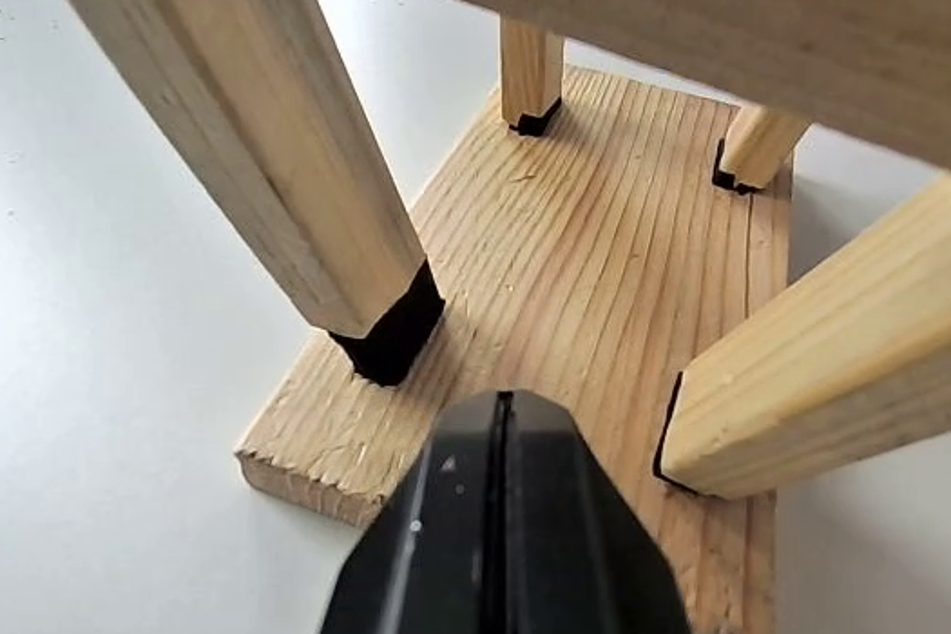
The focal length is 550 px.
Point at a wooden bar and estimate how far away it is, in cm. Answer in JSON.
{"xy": [529, 49], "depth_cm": 20.3}
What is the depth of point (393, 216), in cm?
12.6
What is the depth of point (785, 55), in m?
0.06
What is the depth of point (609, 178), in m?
0.21
